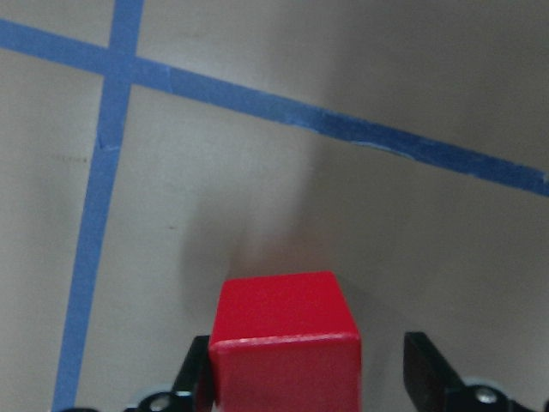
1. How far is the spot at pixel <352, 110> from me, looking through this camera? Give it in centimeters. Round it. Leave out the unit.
16
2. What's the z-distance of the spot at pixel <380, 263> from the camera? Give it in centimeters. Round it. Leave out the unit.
17
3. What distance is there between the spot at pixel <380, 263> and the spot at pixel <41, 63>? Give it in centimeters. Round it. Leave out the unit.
16
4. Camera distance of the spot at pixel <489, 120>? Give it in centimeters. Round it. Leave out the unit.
16
